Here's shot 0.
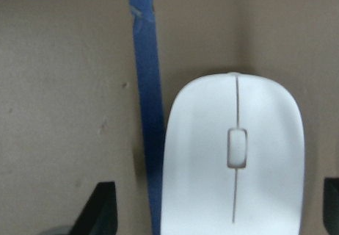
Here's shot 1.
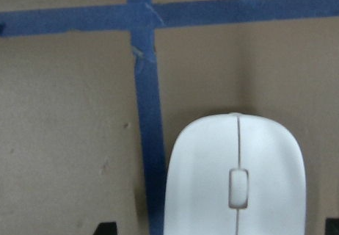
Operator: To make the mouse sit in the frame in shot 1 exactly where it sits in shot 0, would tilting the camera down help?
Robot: Yes
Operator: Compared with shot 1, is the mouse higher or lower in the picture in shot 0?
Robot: Higher
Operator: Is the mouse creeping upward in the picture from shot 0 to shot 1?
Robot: No
